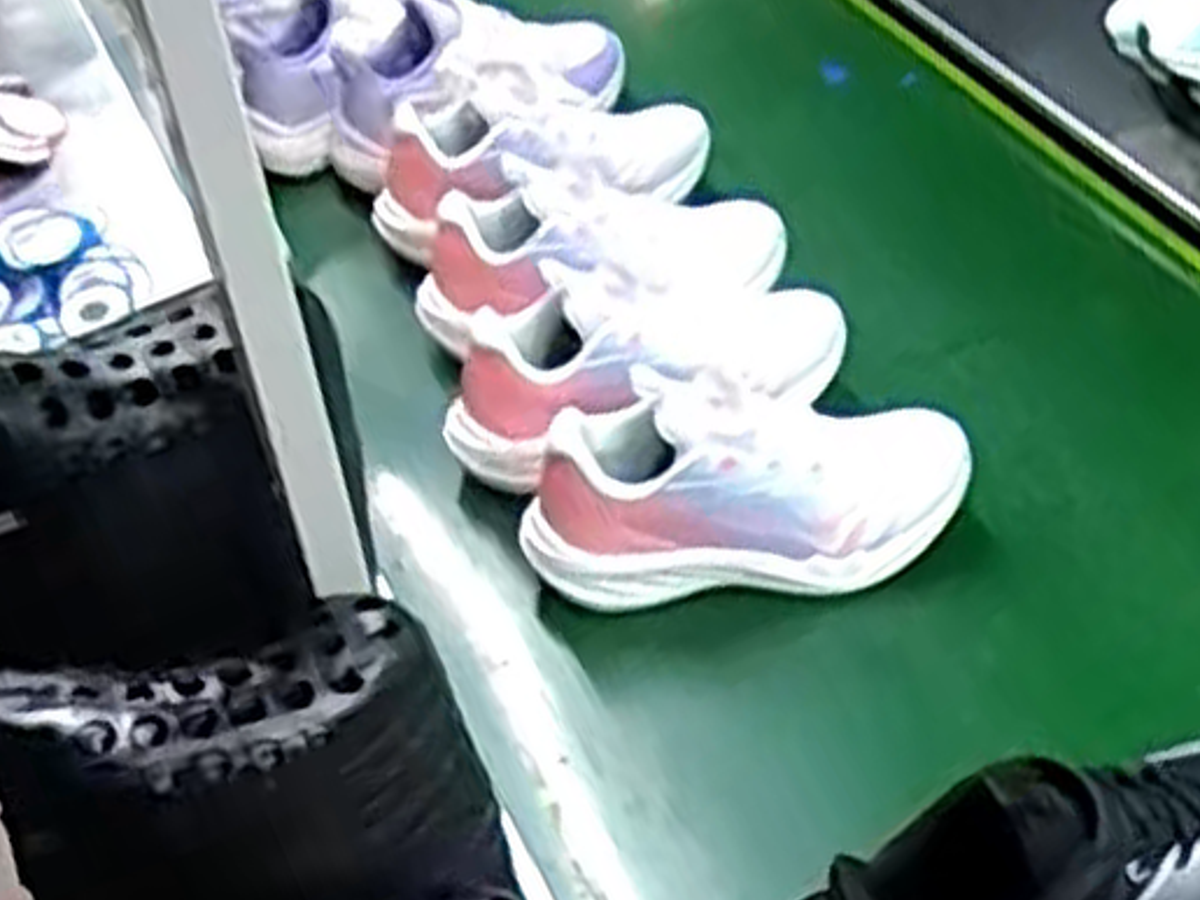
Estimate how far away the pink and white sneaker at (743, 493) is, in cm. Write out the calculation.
Edges: (525, 508), (973, 476)
Real span across the view ≈ 23.8 cm
Span in the image = √((973 − 525)² + (508 − 476)²) = 449 px
Focal length ≈ 1680 px
Distance = focal length × real span ÷ span in the image = 1680 × 23.8 ÷ 449 = 89.1 cm
